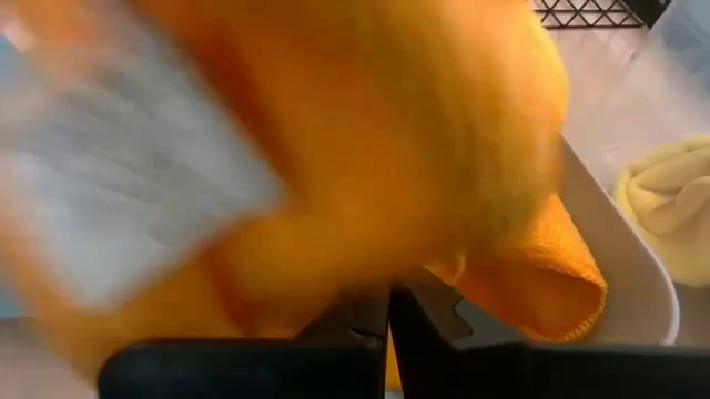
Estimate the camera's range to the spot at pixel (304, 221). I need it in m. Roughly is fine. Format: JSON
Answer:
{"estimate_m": 0.08}
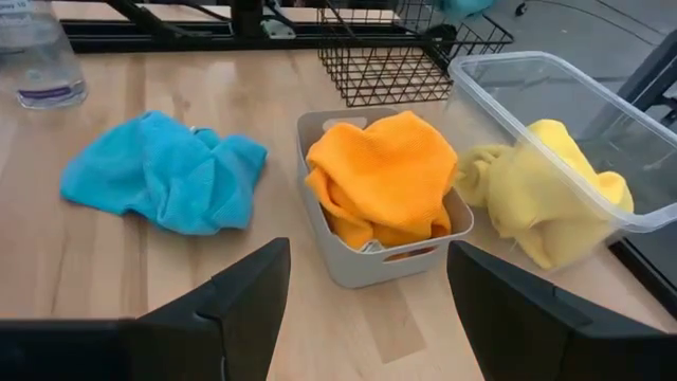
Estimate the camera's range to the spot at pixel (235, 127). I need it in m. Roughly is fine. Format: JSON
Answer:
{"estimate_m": 0.48}
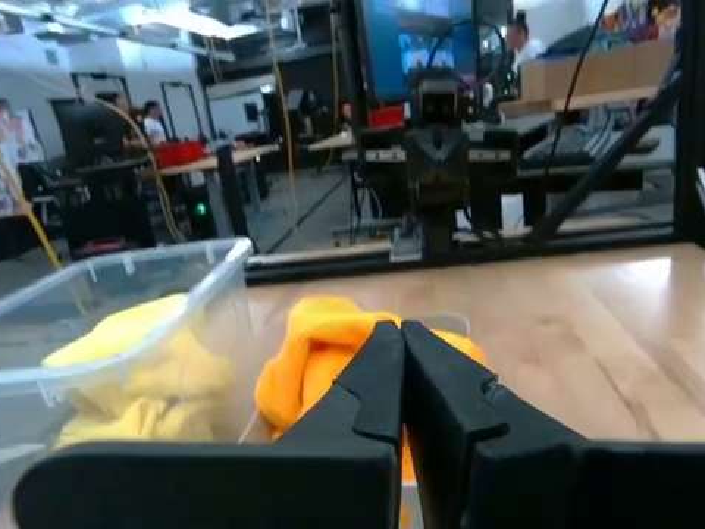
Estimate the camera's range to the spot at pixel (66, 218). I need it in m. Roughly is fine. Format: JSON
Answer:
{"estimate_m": 3.93}
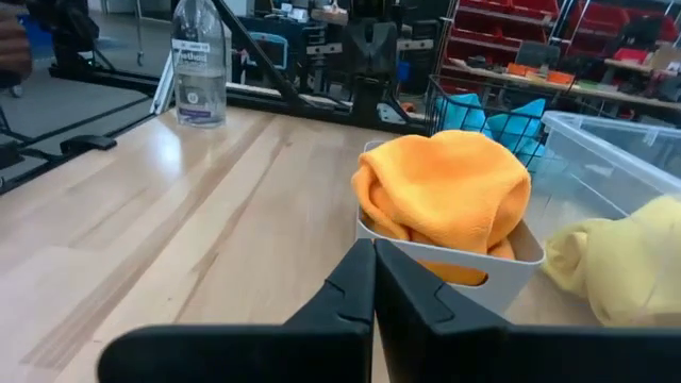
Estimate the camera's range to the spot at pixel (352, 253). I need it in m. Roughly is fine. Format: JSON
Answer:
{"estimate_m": 0.09}
